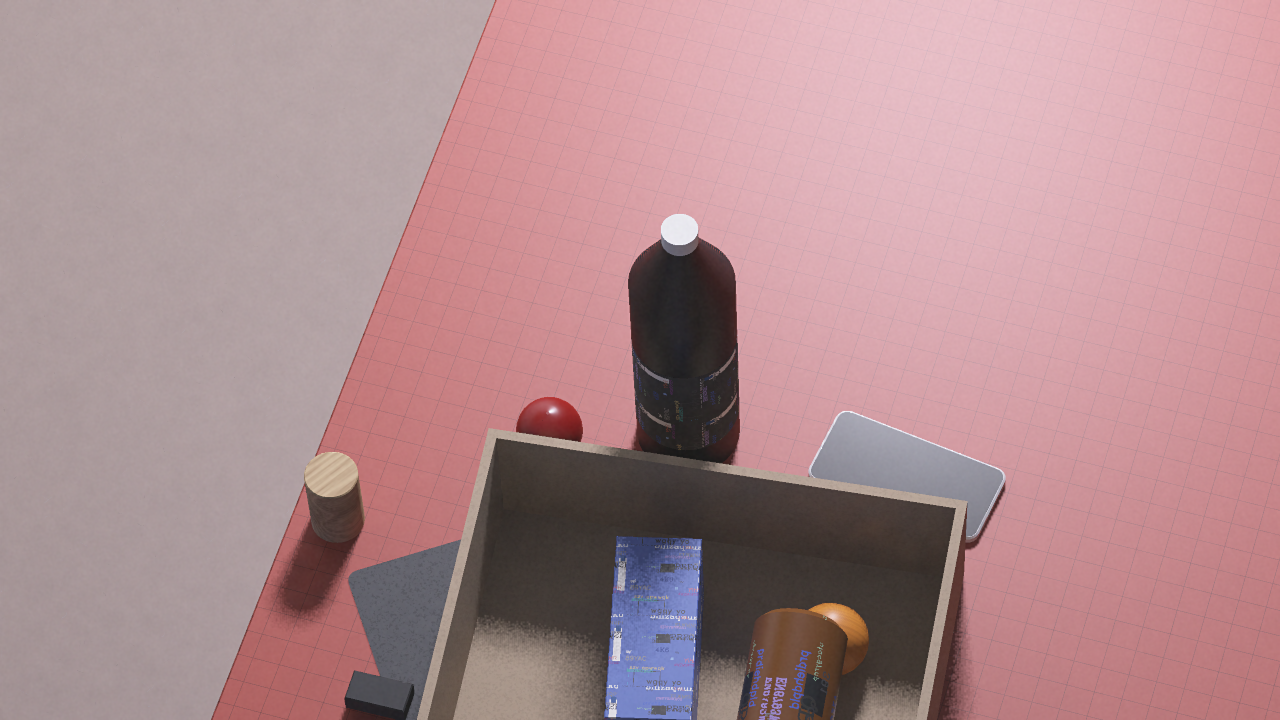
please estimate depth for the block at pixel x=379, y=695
418 centimetres

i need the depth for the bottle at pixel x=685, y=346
413 centimetres

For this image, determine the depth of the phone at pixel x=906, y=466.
429 centimetres

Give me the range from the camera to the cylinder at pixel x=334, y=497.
422 centimetres

